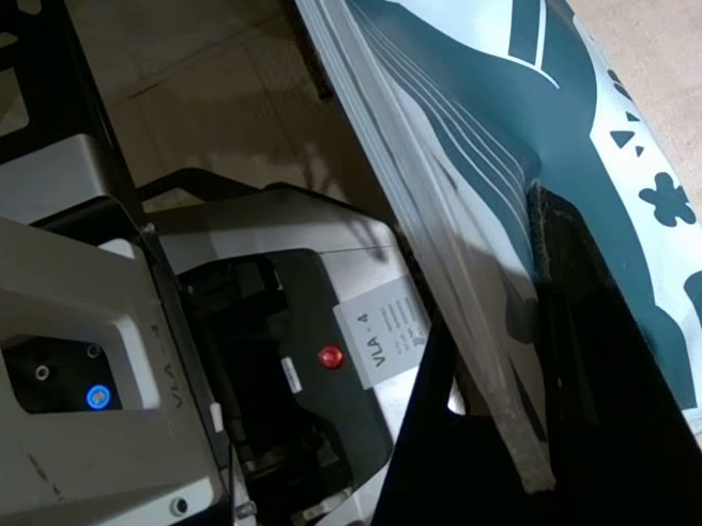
* **depth at the spot at pixel (173, 359):** 0.500 m
* **bag position in the image:** (513, 154)
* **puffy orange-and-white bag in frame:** 0
